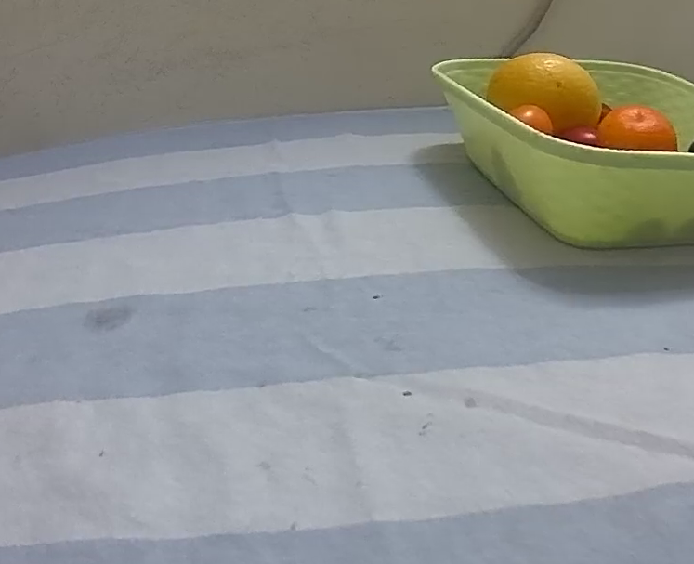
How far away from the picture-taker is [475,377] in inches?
9.22

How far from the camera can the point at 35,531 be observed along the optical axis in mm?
180

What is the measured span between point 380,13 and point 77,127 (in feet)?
0.766

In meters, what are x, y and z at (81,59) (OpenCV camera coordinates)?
(-0.182, -0.166, 0.452)

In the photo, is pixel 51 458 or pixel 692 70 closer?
pixel 51 458

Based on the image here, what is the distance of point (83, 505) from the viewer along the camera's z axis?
0.189 meters

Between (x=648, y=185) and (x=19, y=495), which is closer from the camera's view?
(x=19, y=495)

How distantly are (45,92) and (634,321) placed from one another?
412 mm

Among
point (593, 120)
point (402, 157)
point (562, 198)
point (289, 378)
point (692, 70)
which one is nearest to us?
point (289, 378)

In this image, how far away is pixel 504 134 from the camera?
311 millimetres

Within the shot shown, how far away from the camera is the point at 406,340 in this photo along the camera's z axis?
9.93 inches

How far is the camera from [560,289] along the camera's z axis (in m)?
0.280

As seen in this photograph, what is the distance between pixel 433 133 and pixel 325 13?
120 mm

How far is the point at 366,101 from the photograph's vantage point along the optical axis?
20.23 inches

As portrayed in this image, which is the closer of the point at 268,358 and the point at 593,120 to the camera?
the point at 268,358

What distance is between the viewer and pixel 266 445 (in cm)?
20.9

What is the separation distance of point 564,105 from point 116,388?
26.8cm

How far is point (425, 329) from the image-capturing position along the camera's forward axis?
10.15 inches

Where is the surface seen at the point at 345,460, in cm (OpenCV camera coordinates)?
(0.0, 5.4, 20.4)

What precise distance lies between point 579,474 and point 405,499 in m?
0.055

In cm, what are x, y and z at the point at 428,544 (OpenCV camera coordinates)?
(2.3, 7.0, 17.7)

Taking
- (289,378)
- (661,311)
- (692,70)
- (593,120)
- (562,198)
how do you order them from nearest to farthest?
(289,378), (661,311), (562,198), (593,120), (692,70)

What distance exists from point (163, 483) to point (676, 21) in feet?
1.773
